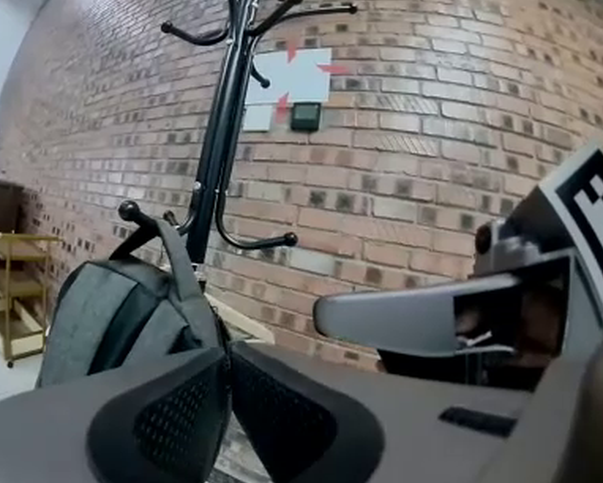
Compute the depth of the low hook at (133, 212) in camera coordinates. 187 mm
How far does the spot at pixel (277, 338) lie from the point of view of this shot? 678 mm
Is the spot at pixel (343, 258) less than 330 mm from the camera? no
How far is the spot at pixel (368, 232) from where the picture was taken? 645 mm
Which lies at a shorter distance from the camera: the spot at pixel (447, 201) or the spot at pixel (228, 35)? the spot at pixel (228, 35)
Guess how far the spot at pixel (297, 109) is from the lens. 665 mm
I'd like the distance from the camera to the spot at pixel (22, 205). 1027 mm
